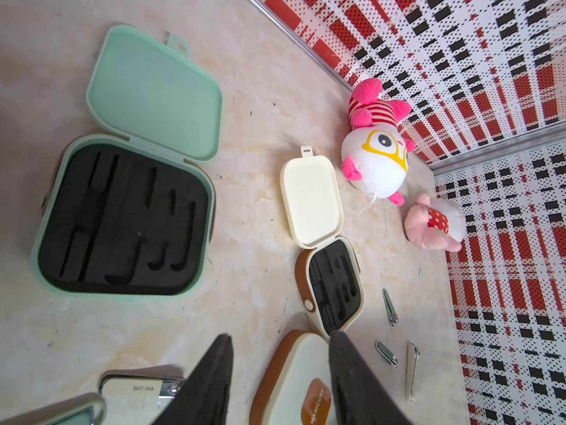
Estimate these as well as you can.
### Is point (389, 266) at a shallower depth than the mint green case at pixel (125, 221)?
no

### Point (295, 160) is it farther from camera than point (211, 157)?
yes

### Is point (207, 114) further away from the camera than point (419, 38)?
no

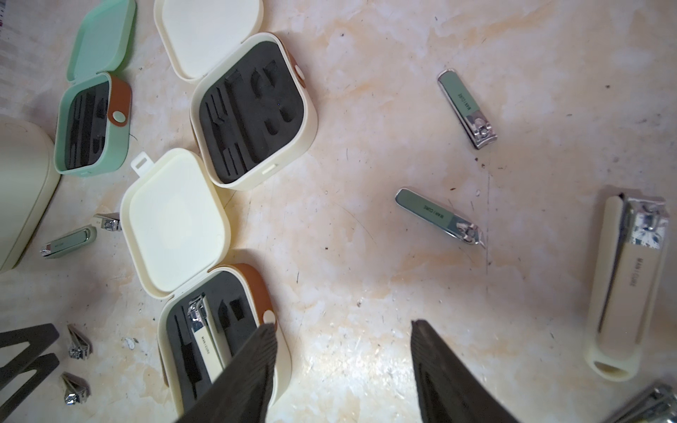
### Is the green-faced clipper at pixel (468, 110) at a shallower depth than the cream-handled clipper at pixel (199, 329)?
yes

### Point (171, 142) is it farther from camera than point (491, 77)?
yes

### Is point (232, 248) further away from the camera than point (224, 393)?
yes

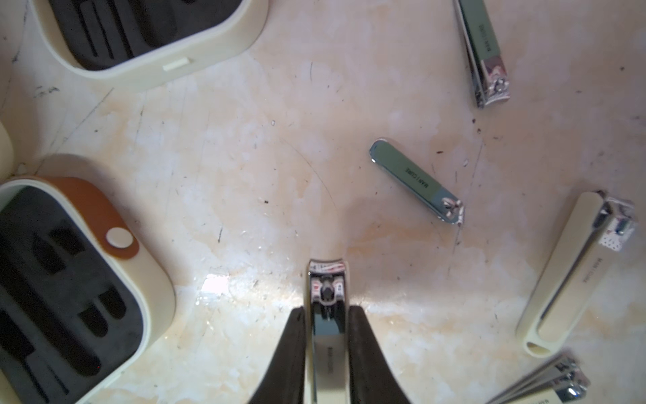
### Is point (256, 292) at a shallower depth than the silver clipper at pixel (327, 280)?
no

